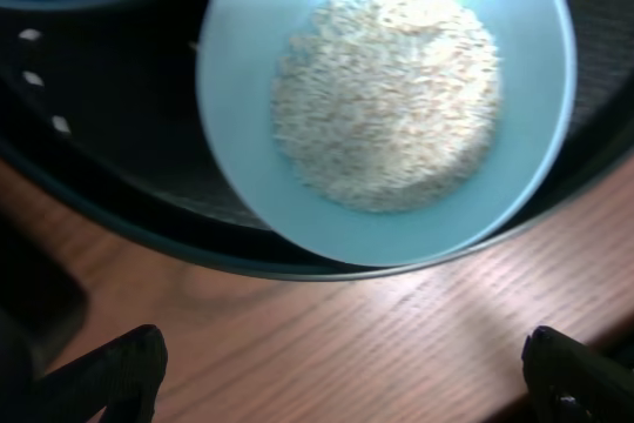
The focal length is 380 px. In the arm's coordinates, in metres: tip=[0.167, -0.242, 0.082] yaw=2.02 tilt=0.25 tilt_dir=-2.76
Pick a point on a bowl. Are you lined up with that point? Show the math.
Bowl: at (377, 240)
Where the gripper would land: (343, 255)
Offset right in the picture ≈ 0.012 m
Offset up in the picture ≈ 0.012 m
Picture right, in the arm's axes = (cos(yaw), sin(yaw)) = (cos(2.02), sin(2.02)) = (-0.434, 0.901)
Picture up, in the arm's axes = (-sin(yaw), cos(yaw)) = (-0.901, -0.434)
Move = offset right × picture right + offset up × picture up = 0.012 × (-0.434, 0.901) + 0.012 × (-0.901, -0.434) = (-0.016, 0.006) m
Target = tip + move = (0.167, -0.242) + (-0.016, 0.006) = (0.151, -0.236) m
Length of the move = √((-0.016)² + 0.006²) = 0.017 m
Lined up (within 0.02 m)? 0.017 < 0.02, so yes
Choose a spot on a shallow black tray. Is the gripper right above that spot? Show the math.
Shallow black tray: at (129, 169)
Where the gripper would land: (343, 255)
Offset right in the picture ≈ -0.098 m
Offset up in the picture ≈ 0.035 m
Picture right, in the arm's axes = (cos(yaw), sin(yaw)) = (cos(2.02), sin(2.02)) = (-0.434, 0.901)
Picture up, in the arm's axes = (-sin(yaw), cos(yaw)) = (-0.901, -0.434)
Move = offset right × picture right + offset up × picture up = -0.098 × (-0.434, 0.901) + 0.035 × (-0.901, -0.434) = (0.011, -0.103) m
Target = tip + move = (0.167, -0.242) + (0.011, -0.103) = (0.178, -0.345) m
Length of the move = √(0.011² + (-0.103)²) = 0.104 m
Lined up (within 0.02 m)? 0.104 ≥ 0.02, so no
